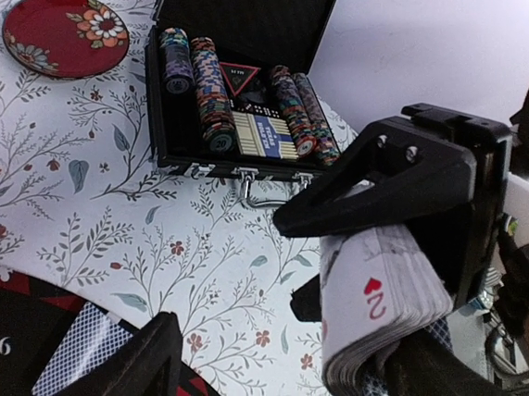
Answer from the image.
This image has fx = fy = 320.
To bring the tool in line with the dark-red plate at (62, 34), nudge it left.
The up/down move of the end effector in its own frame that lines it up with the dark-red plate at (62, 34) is 10.7 cm up.
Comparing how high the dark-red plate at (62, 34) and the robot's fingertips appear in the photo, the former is higher.
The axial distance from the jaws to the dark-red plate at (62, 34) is 25.8 cm.
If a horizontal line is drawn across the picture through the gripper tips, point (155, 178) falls above it.
